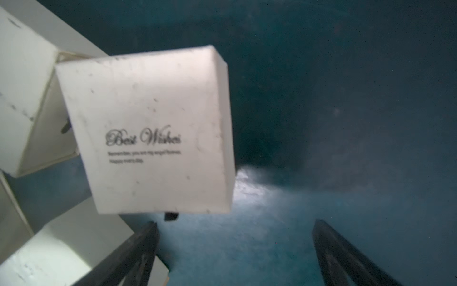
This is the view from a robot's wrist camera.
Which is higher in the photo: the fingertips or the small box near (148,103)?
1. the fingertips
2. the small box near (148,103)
2

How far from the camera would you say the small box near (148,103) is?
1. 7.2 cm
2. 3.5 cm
1

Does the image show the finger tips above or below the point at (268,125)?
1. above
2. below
2

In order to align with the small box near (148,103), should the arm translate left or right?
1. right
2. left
2

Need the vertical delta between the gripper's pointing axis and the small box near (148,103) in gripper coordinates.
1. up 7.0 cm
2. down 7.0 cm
1

